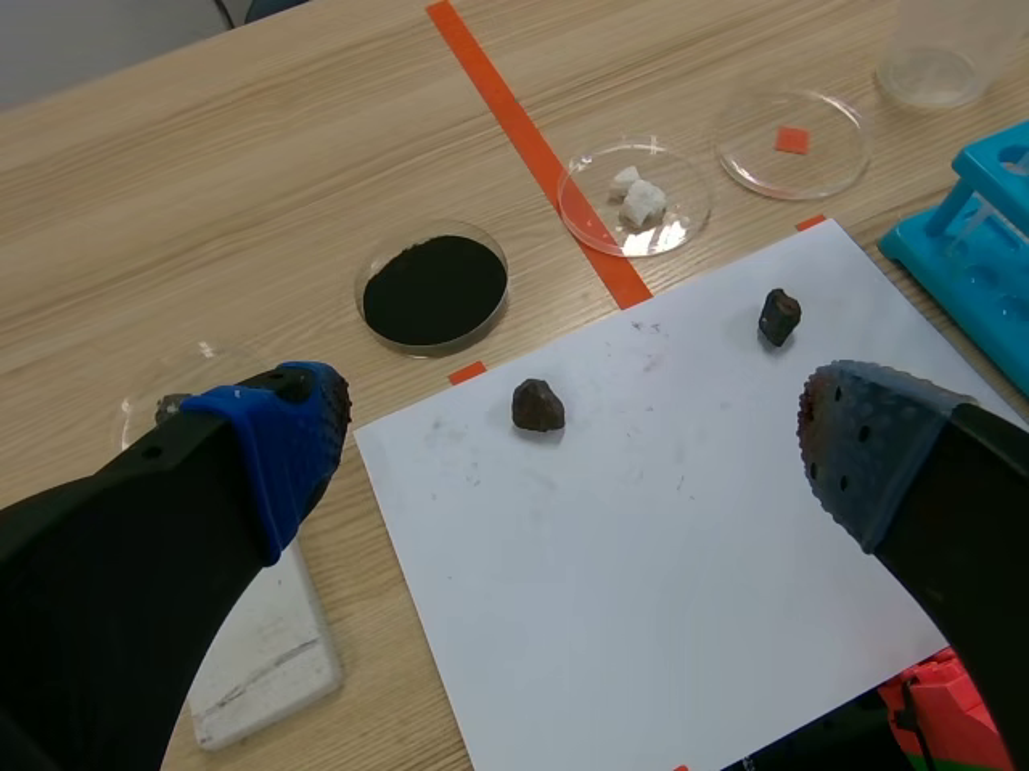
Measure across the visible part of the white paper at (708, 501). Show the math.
Physical span ~ 21.0 cm
Opposite edges: (624, 313), (807, 722)
Apparent span = sqrt((807 - 624)**2 + (722 - 313)**2) = 448 px
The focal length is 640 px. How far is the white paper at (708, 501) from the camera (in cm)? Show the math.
Depth = focal length * physical span / apparent span = 640 * 21.0 / 448 = 30.0 cm
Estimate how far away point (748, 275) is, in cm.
35.4
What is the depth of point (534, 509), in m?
0.304
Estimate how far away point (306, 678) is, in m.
0.266
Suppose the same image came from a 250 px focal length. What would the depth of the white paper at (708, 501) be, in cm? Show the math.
Depth = focal length * physical span / apparent span = 250 * 21.0 / 448 = 11.7 cm
